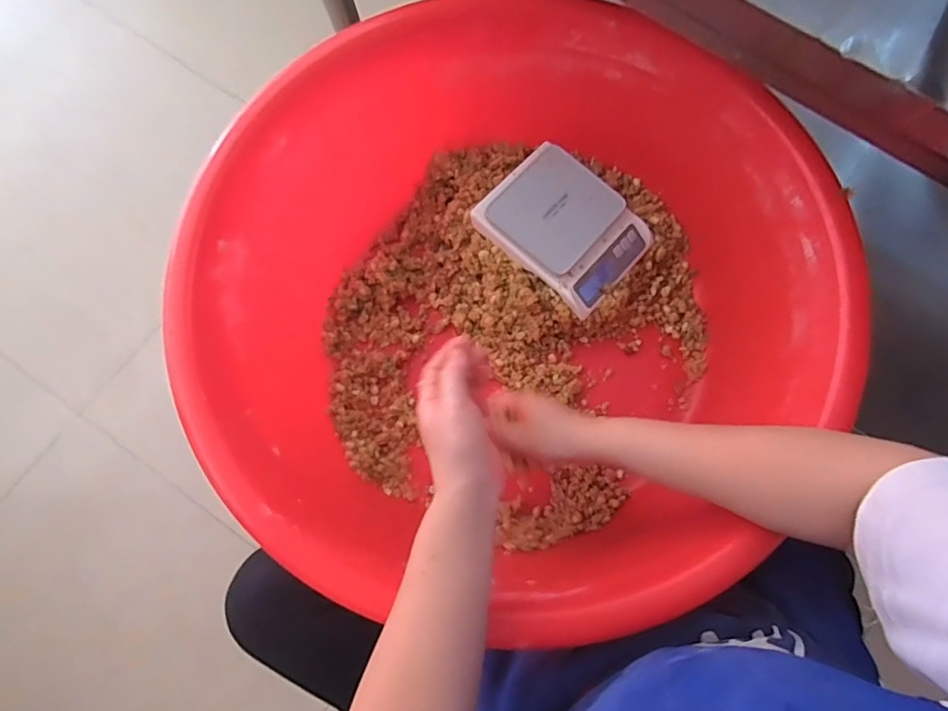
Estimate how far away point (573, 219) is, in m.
0.59
